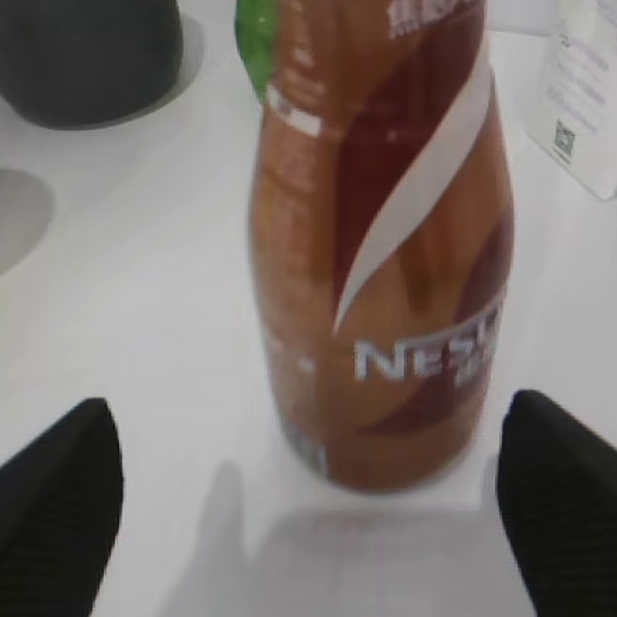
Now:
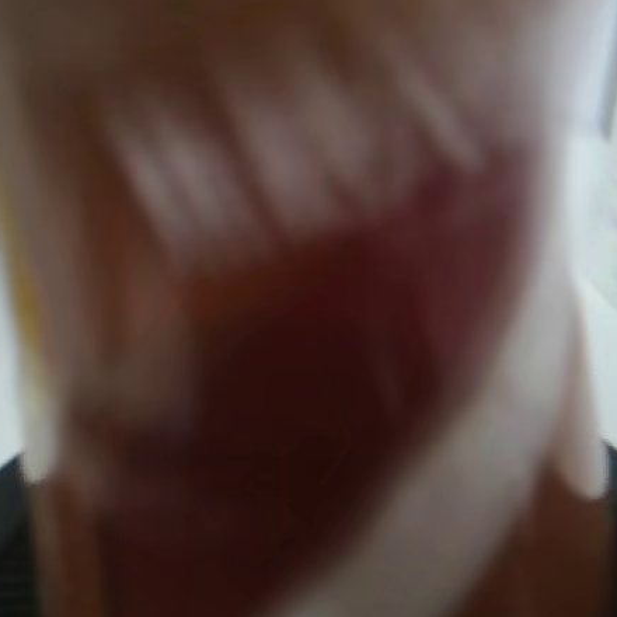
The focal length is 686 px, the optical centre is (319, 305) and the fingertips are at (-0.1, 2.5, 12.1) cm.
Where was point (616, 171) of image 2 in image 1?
[552, 56]
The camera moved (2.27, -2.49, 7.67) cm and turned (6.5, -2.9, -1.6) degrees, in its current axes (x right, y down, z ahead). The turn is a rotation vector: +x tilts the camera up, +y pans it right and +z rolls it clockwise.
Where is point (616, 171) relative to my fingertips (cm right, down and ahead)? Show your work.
Same point in image 1: (552, 56)
Lens distortion: small, but there's too little parallax to triangulate reliably
Depth by eye ≈ 18.4 cm
Right of the camera = (x − centre x) × depth ÷ focal length = (616 − 319) × 18.4 ÷ 686 = 8.0 cm
Down from the camera = (y − centre y) × depth ÷ focal length = (171 − 305) × 18.4 ÷ 686 = -3.6 cm
From the fingertips = (right, down, depth) − fingertips = (8.0, -3.6, 18.4) − (-0.1, 2.5, 12.1) = (8.1, -6.1, 6.3) cm
Is that point where the fingertips would close? no
